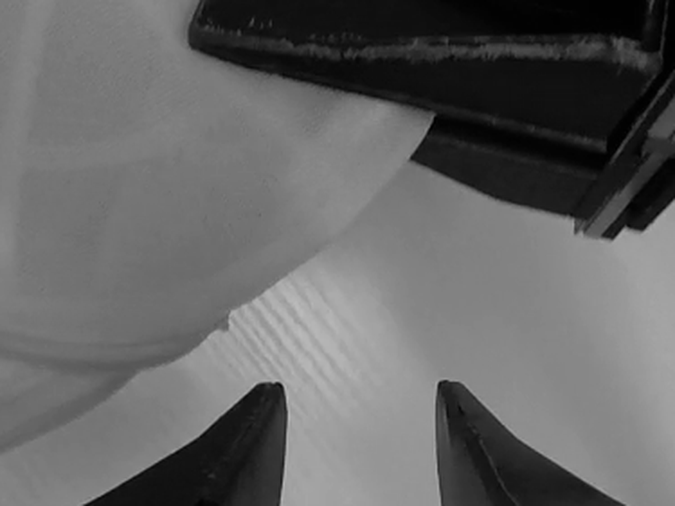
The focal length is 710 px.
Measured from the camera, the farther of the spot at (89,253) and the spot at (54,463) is the spot at (54,463).
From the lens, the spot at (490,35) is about 12.6 cm away.
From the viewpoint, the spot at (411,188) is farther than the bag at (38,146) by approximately 12.3 cm.
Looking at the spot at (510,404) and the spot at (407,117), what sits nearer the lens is the spot at (407,117).
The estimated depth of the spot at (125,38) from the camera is 13.2 cm.
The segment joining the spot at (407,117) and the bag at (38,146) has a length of 6.8 cm.
